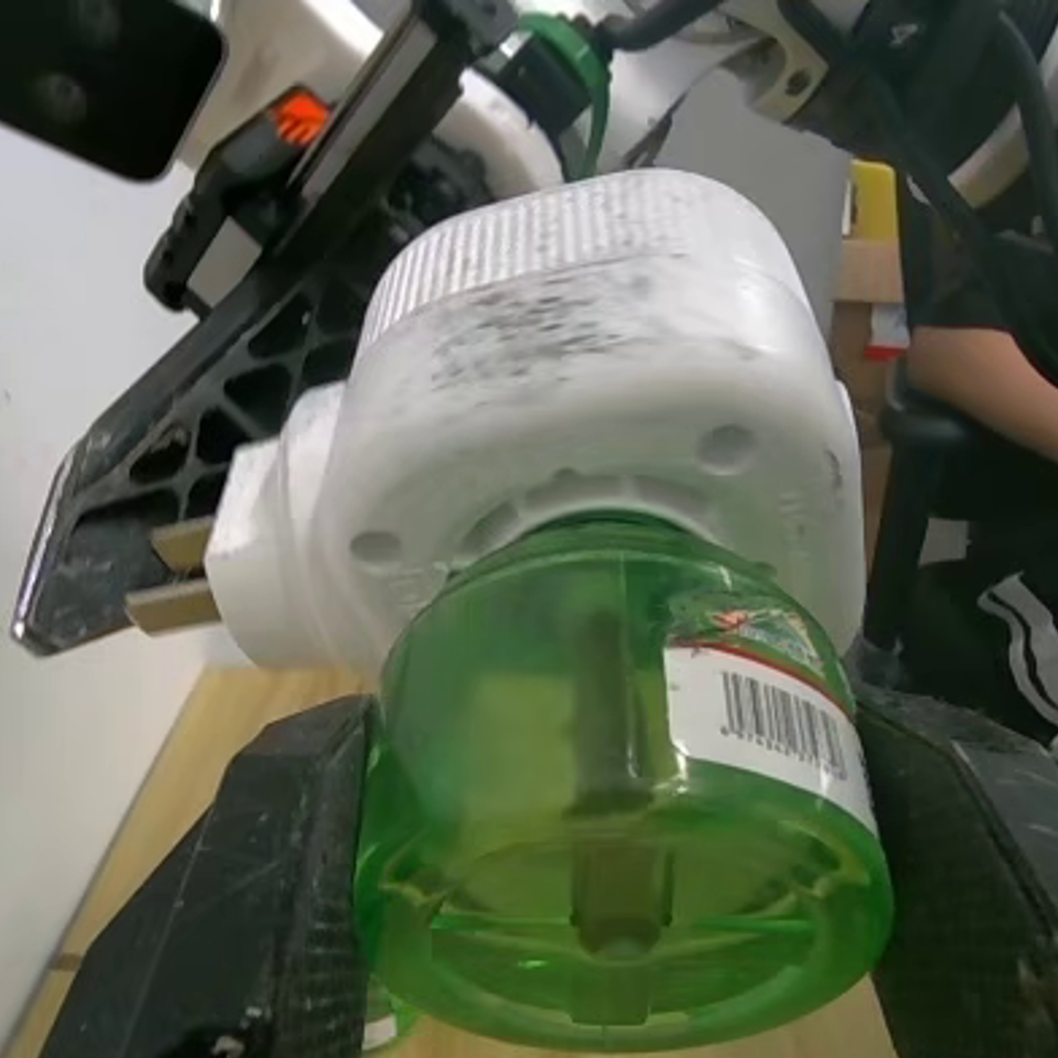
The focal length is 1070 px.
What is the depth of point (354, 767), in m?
0.082
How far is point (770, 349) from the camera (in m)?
0.089
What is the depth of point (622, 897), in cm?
7.5
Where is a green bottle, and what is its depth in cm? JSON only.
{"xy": [614, 784], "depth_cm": 6.8}
